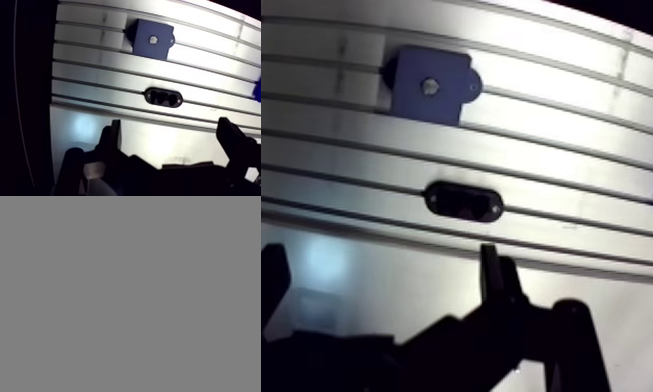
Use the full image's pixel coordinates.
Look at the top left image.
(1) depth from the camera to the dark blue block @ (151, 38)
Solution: approx. 0.396 m
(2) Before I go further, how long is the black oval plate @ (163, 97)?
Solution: approx. 0.110 m
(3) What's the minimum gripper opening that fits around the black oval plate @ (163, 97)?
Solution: approx. 0.044 m
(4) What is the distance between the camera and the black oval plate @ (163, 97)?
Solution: approx. 0.515 m
